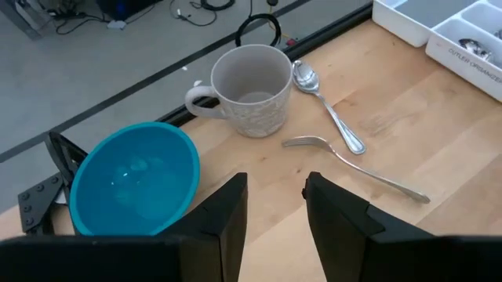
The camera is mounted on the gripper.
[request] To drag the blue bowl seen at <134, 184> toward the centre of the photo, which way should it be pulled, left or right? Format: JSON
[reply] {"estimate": "right"}
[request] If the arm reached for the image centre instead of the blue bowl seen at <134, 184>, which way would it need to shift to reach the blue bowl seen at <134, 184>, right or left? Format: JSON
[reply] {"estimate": "left"}
